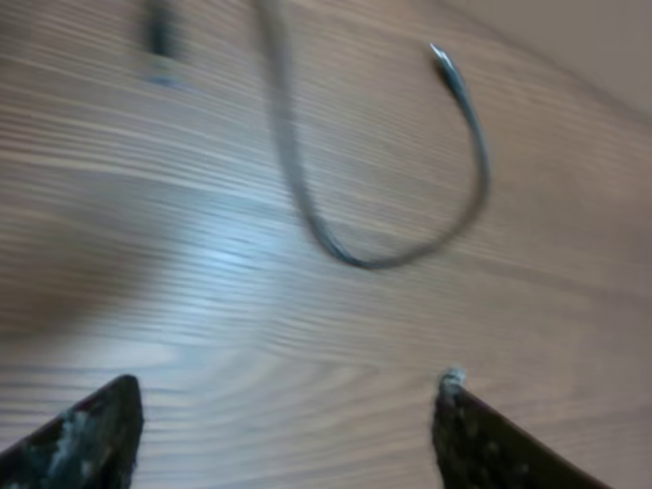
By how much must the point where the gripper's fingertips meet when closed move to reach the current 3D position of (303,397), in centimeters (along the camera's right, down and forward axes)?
(-0.7, 6.4, 18.6)

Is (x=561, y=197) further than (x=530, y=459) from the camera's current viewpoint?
Yes

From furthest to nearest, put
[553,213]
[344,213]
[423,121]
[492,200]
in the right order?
[553,213] > [492,200] > [423,121] > [344,213]

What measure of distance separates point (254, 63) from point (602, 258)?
35.1 centimetres

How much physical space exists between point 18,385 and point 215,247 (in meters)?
0.120

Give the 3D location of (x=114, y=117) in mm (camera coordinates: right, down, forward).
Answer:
(-110, -66, 221)

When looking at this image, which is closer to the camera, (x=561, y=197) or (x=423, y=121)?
(x=423, y=121)

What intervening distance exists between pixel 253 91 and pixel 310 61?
43 mm

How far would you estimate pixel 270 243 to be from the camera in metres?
0.264

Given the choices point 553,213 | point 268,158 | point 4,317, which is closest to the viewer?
point 4,317

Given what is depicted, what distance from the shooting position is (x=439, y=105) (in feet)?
1.042

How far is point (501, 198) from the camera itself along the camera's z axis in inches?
13.82

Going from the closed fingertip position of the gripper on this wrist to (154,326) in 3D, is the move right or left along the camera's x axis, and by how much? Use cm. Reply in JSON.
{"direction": "left", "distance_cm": 8.6}

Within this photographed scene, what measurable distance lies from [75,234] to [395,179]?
0.200m

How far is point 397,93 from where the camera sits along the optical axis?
0.301 metres

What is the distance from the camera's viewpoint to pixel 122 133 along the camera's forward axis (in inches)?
8.78

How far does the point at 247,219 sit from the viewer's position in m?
0.257

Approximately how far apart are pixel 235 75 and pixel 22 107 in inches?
4.35

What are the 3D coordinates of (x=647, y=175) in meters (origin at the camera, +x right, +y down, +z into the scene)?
(0.304, -0.065, 0.439)

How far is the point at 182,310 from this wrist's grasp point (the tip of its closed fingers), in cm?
16.4

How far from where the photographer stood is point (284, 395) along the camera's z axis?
0.902ft

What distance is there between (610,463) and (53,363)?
491 mm

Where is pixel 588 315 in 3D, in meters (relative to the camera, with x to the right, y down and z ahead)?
(0.234, 0.064, 0.410)

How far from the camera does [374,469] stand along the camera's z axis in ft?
1.017

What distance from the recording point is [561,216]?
38.5 cm

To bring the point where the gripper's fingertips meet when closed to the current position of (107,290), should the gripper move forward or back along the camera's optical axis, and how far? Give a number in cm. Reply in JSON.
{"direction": "forward", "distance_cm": 12.9}

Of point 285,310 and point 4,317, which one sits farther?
point 285,310
